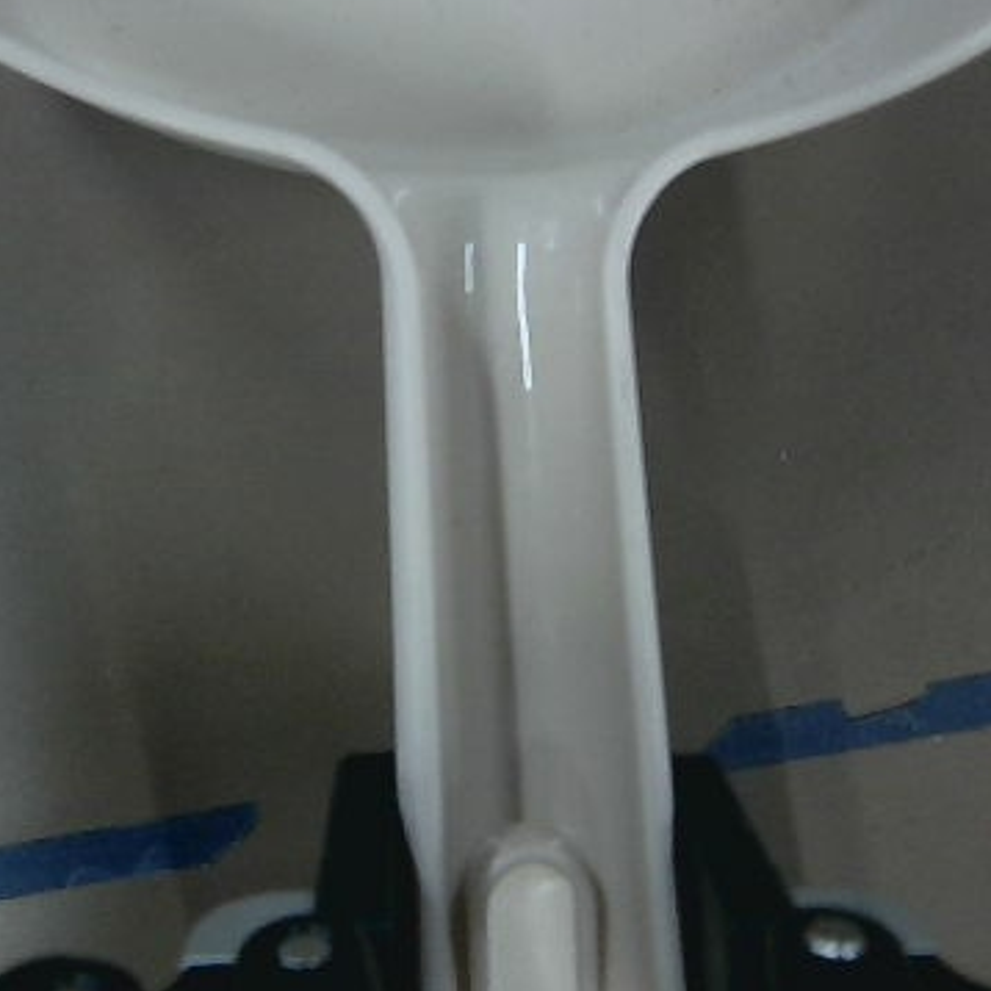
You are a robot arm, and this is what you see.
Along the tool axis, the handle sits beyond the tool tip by 0.007 meters.
